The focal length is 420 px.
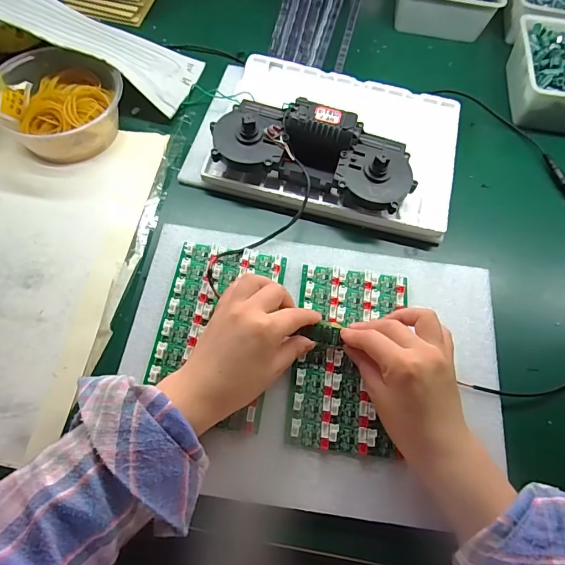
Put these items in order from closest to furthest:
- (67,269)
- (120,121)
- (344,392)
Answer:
(344,392), (67,269), (120,121)

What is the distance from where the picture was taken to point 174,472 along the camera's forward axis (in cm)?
29.2

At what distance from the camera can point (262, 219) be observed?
47.6 cm

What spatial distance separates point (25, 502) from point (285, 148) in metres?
0.378

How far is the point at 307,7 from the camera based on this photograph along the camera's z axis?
572 millimetres

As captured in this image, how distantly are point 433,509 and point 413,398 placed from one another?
101 millimetres

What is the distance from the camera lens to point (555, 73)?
1.667ft

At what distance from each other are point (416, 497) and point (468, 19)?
0.620 m

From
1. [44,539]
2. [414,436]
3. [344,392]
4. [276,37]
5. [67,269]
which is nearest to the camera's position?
[44,539]

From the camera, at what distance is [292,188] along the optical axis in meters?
0.472

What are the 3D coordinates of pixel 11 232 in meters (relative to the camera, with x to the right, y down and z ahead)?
(-0.285, -0.052, 0.439)

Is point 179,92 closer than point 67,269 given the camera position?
No

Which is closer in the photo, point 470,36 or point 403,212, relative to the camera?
point 403,212

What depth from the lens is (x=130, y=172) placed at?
1.579 ft

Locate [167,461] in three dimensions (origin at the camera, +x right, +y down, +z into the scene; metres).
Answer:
(-0.079, 0.124, 0.290)

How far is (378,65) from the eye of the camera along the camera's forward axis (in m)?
0.590

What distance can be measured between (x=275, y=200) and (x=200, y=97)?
0.611ft

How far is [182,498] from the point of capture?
0.986 ft

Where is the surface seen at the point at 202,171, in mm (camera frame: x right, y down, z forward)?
(-90, -125, 469)

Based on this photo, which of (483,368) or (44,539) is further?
(483,368)

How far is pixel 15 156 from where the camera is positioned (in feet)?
1.587

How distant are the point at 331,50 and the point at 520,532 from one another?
0.570 metres

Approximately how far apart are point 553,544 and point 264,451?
0.696 ft
